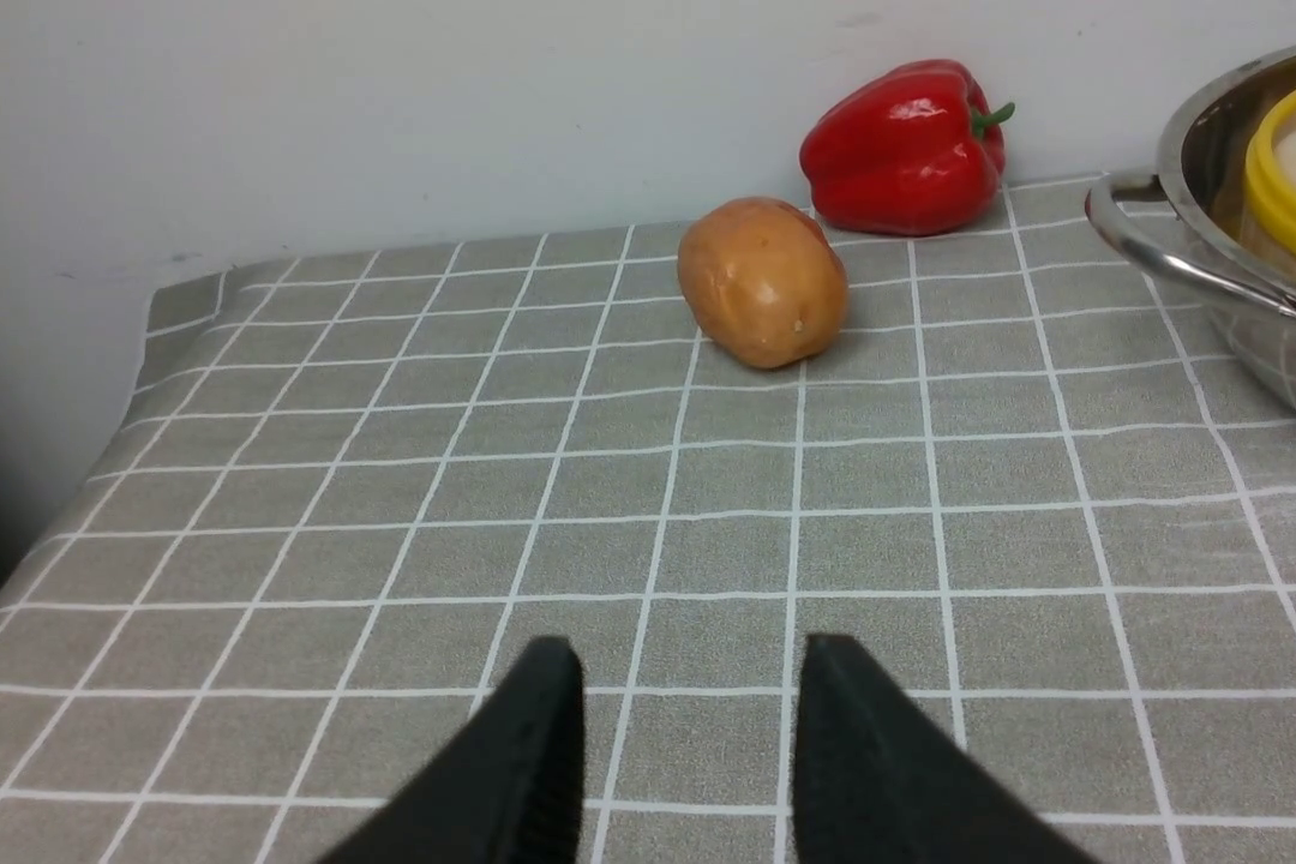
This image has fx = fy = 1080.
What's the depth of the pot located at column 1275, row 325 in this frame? Relative to the camera, the pot located at column 1275, row 325 sits at a depth of 32.8 centimeters.
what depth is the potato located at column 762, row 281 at In this image, the depth of the potato located at column 762, row 281 is roughly 41.0 centimeters.
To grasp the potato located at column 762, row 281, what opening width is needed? Side to side, the width of the potato located at column 762, row 281 is about 6.0 centimeters.
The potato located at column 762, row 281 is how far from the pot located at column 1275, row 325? The pot located at column 1275, row 325 and the potato located at column 762, row 281 are 17.0 centimeters apart.
